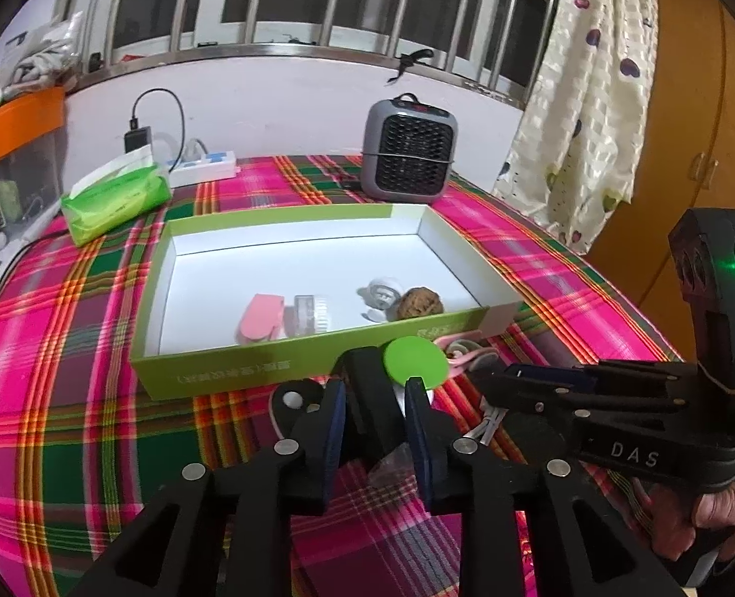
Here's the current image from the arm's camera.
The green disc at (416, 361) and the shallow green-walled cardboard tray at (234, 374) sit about 9.1 cm from each other.
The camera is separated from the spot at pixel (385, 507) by 11.6 cm.
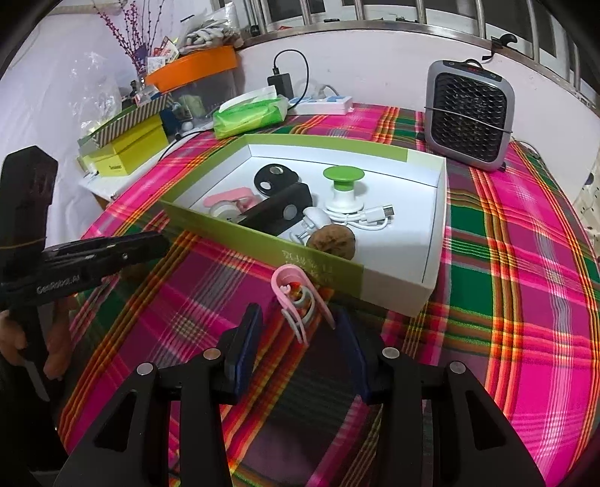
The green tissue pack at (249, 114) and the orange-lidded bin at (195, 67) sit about 26.8 cm from each other.
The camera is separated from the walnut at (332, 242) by 13.7 cm.
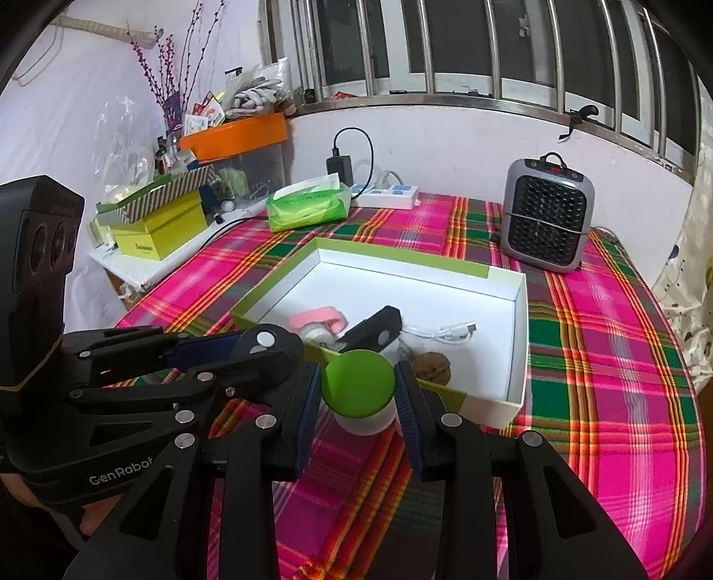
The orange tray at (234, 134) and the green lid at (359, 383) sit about 58.8 cm from each other.
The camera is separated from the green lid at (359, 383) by 11.3 cm.
